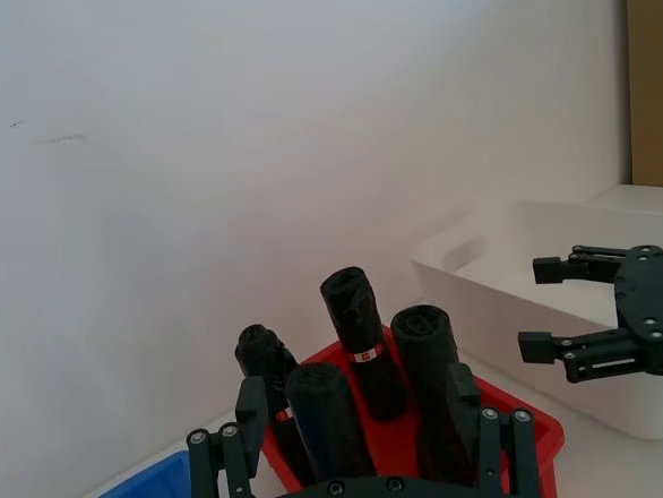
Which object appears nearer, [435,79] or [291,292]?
[291,292]

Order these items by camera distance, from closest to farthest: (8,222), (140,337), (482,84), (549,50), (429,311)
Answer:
(429,311) < (8,222) < (140,337) < (482,84) < (549,50)

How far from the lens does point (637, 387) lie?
32.8 centimetres

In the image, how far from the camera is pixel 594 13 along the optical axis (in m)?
0.721

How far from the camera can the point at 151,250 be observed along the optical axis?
1.529ft

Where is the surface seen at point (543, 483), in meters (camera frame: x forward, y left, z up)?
(0.315, -0.150, -0.166)

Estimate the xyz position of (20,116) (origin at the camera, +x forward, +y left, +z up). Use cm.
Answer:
(39.4, 27.6, 11.8)

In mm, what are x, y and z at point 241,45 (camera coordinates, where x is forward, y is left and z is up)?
(471, 96, 217)

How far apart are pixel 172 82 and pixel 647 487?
0.536 meters

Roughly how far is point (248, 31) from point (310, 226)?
22.9 centimetres

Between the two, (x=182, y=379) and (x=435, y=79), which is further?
(x=435, y=79)

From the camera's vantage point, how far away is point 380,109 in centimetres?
56.5

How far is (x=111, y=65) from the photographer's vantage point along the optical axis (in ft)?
1.376

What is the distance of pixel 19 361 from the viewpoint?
1.398 feet

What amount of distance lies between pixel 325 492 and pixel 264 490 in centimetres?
36.2

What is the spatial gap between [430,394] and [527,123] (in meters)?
0.544

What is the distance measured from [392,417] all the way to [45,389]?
34.1 centimetres

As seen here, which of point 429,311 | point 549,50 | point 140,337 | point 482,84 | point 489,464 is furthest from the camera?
point 549,50

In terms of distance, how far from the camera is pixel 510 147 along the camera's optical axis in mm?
685

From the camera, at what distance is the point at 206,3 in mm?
447

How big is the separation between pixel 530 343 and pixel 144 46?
1.396ft

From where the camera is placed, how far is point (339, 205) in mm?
563

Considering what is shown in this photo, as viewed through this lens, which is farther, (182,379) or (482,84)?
(482,84)
